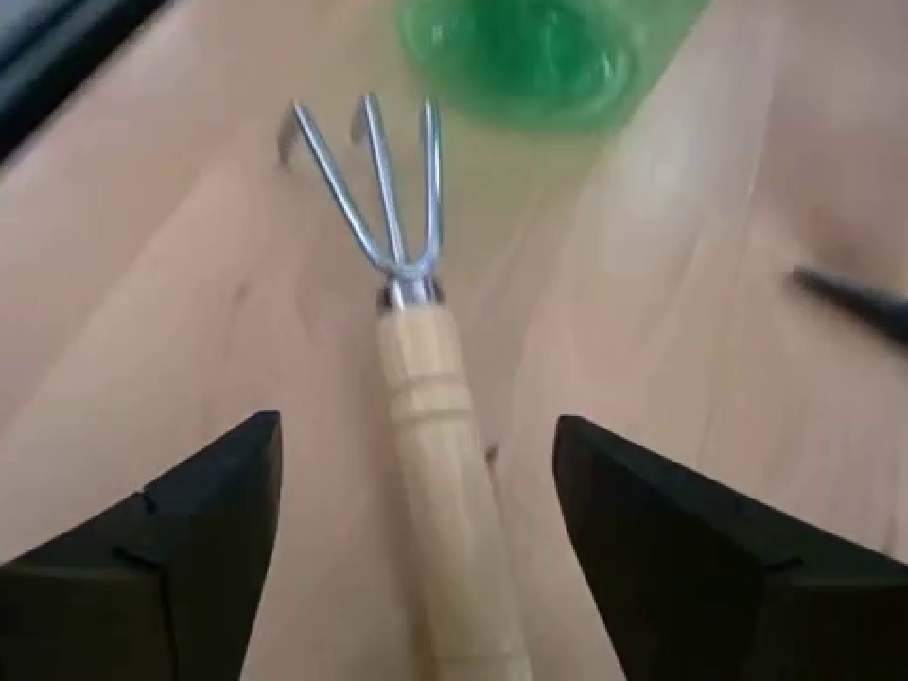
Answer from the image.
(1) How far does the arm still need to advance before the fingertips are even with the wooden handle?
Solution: 0.9 cm
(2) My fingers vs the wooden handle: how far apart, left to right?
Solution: right 0.3 cm
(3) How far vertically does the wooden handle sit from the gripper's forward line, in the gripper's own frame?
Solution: down 0.7 cm
